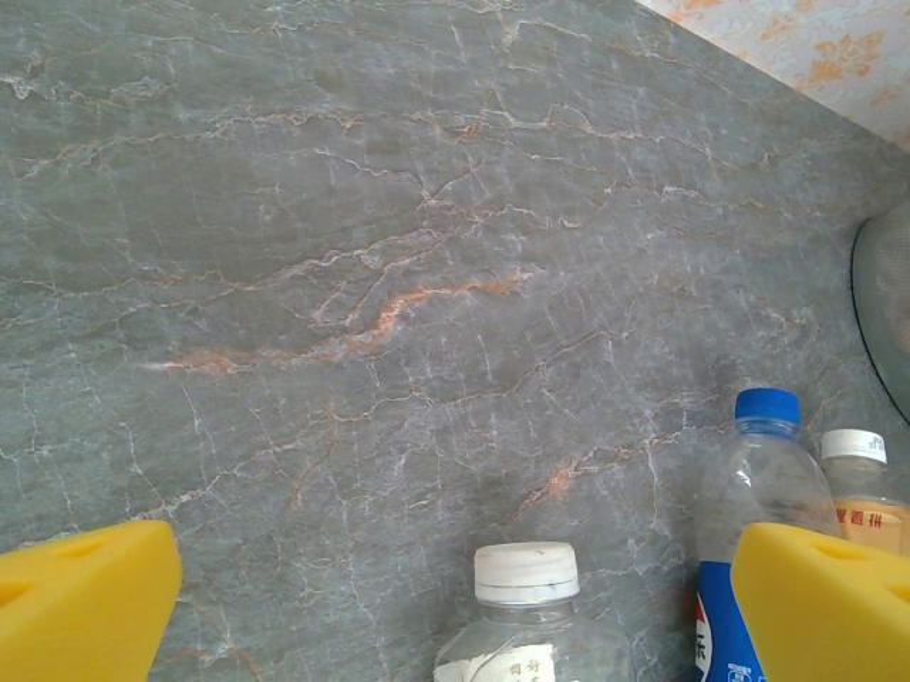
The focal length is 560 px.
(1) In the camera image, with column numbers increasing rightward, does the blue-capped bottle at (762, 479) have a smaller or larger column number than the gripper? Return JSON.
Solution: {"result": "larger"}
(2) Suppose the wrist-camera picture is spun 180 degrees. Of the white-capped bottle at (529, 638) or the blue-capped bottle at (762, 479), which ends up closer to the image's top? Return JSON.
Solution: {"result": "the white-capped bottle"}
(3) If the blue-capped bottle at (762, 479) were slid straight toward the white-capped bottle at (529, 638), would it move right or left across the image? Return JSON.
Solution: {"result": "left"}
